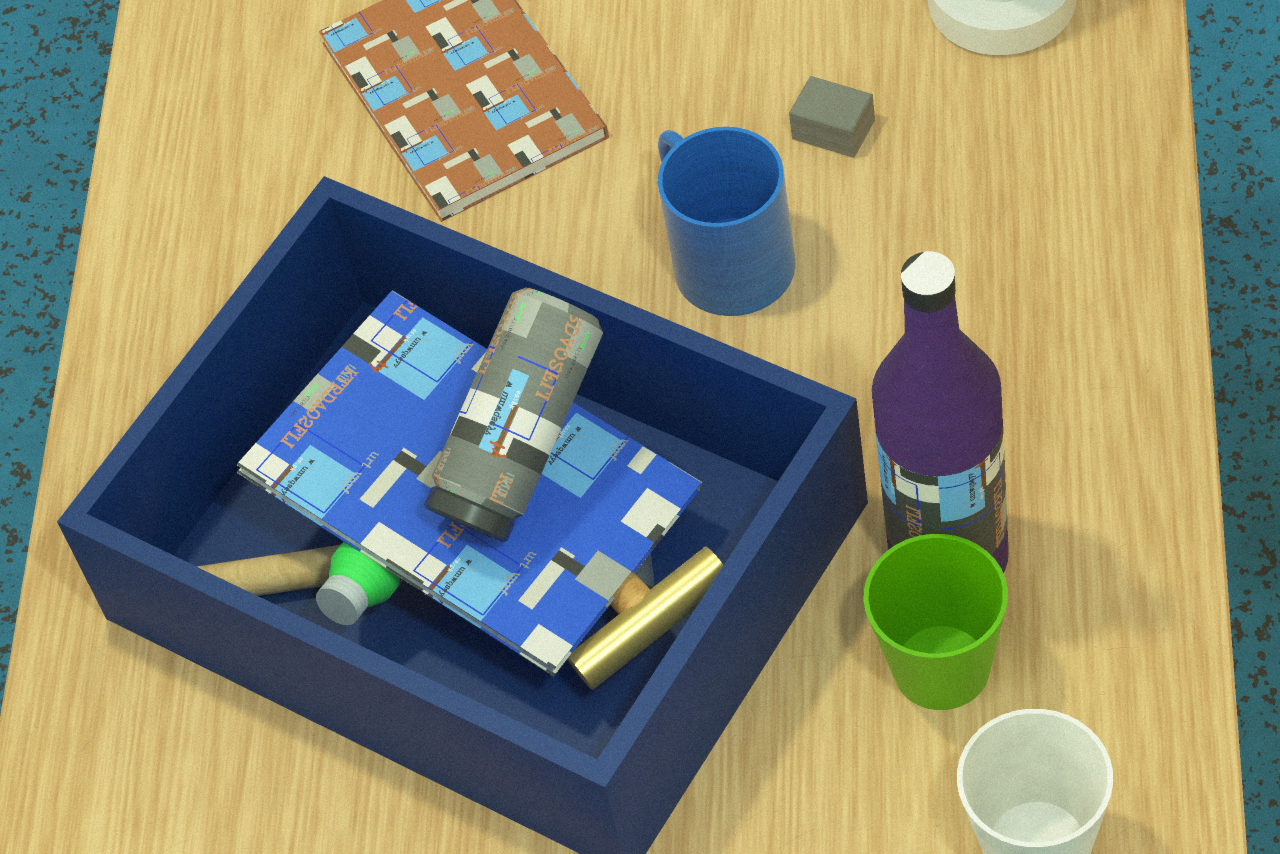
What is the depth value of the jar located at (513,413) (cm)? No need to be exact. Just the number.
195
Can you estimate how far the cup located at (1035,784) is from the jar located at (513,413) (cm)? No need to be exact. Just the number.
38
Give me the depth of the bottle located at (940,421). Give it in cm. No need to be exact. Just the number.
186
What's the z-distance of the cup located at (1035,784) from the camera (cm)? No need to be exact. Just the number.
192
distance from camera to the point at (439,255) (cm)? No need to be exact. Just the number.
209
